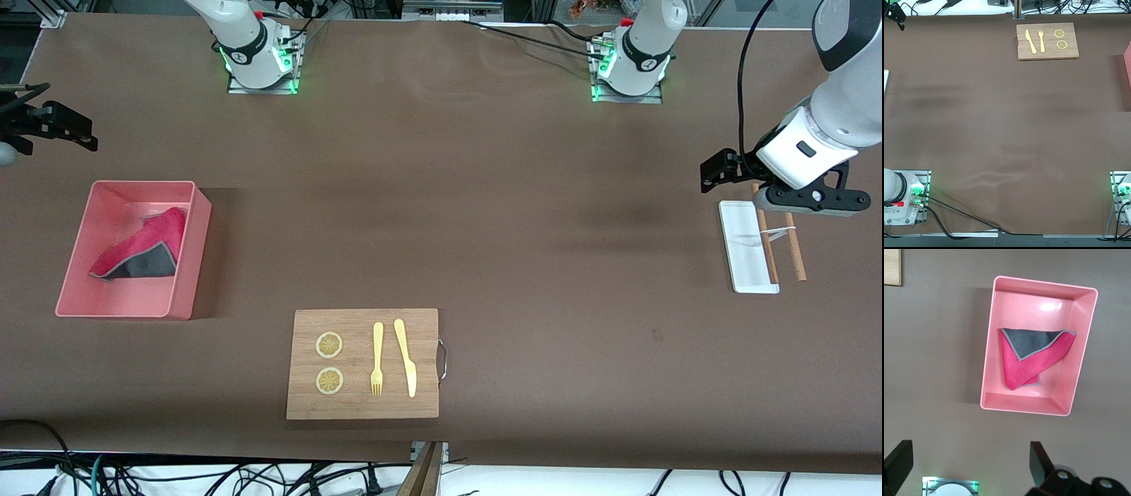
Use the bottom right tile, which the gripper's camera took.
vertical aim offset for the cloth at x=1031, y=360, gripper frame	Up by 4.9 cm.
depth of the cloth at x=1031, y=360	57.3 cm.
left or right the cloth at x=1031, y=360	Right.
